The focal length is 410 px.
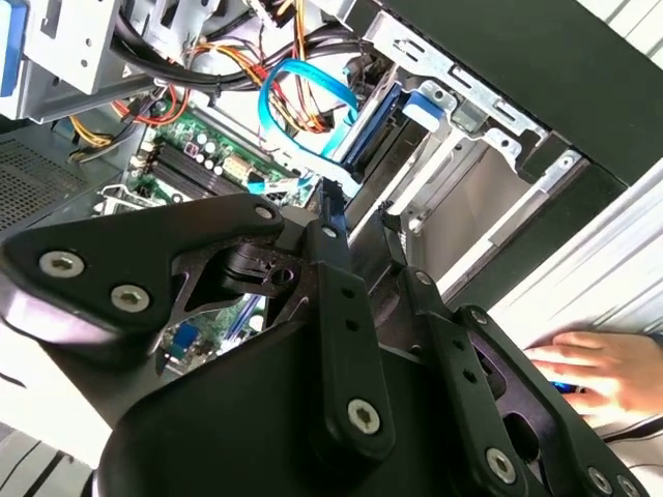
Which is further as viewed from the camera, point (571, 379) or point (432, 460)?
point (571, 379)

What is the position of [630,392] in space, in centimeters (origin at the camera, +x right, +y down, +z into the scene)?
(27.6, 13.5, 37.2)

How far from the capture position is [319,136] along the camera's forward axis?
342mm

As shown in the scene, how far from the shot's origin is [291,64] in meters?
0.207

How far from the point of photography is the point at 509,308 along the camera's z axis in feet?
1.344

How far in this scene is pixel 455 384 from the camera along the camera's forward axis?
80 mm

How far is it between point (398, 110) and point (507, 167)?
0.353ft

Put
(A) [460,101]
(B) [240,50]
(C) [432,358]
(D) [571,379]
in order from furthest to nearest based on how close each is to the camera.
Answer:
(D) [571,379] > (B) [240,50] > (A) [460,101] > (C) [432,358]

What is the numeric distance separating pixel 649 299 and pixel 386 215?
36.3cm

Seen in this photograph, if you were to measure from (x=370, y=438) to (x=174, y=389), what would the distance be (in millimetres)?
30

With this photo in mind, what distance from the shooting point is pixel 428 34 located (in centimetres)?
15.0

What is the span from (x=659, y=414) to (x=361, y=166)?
401 millimetres

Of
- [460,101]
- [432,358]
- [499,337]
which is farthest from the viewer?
[460,101]

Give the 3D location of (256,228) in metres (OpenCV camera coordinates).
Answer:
(-0.019, -0.005, 0.104)

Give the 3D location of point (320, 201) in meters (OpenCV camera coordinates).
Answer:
(-0.003, -0.016, 0.143)

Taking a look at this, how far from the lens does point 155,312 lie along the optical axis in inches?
2.65

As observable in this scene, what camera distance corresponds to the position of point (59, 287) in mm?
63

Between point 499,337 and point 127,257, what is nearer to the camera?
point 127,257

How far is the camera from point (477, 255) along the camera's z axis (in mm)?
197

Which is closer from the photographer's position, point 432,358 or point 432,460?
point 432,460

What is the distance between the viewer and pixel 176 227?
0.088m

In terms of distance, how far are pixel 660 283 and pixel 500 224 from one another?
292mm

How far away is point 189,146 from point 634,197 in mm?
378
